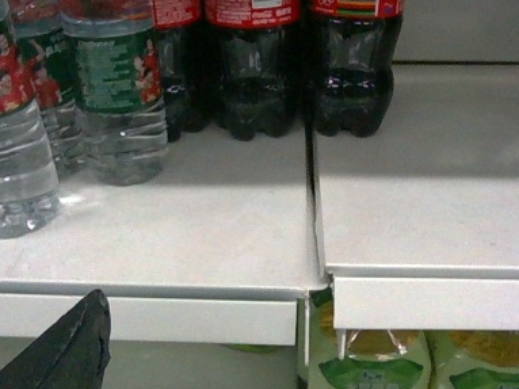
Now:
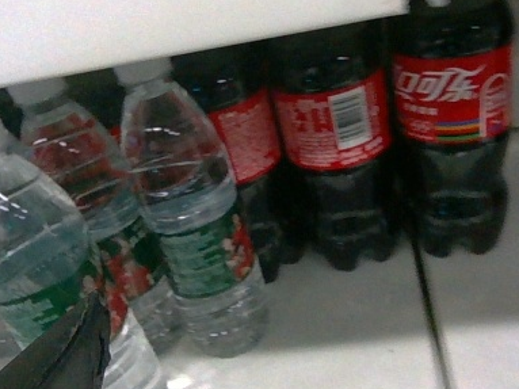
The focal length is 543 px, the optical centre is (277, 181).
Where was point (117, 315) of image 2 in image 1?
[24, 91]
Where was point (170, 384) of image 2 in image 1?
[62, 199]
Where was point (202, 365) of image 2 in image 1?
[95, 189]
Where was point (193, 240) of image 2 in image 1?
[107, 48]
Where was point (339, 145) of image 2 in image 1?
[253, 4]
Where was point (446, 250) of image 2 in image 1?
[334, 130]
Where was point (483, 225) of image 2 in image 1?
[367, 106]
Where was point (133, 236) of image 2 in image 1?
[50, 46]
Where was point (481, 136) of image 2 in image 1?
[375, 14]
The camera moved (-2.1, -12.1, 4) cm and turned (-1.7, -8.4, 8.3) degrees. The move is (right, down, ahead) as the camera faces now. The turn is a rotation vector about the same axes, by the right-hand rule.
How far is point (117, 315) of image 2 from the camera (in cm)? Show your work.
Same point in image 1: (24, 91)
Lens distortion: small
With the camera's turn undone = (24, 91) rotated by (1.7, 8.4, -8.3) degrees = (104, 110)
Shift in y = 110 - 315 = -205 px
Pixels from centre = 110 - 181 = -71 px
Depth = (focal length * move down - pixels from centre * move ahead) / shift = (543 * (-12.1) - (-71) * 4) / (-205) = (-6570.3 - (-284)) / (-205) = -6286.3 / (-205) = 30.7 cm
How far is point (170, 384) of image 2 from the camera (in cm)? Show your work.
Same point in image 1: (62, 199)
Lens distortion: small
With the camera's turn undone = (62, 199) rotated by (1.7, 8.4, -8.3) degrees = (153, 206)
Shift in y = 206 - 384 = -178 px
Pixels from centre = 206 - 181 = 25 px
Depth = (focal length * move down - pixels from centre * move ahead) / shift = (543 * (-12.1) - 25 * 4) / (-178) = (-6570.3 - 100) / (-178) = -6670.3 / (-178) = 37.5 cm
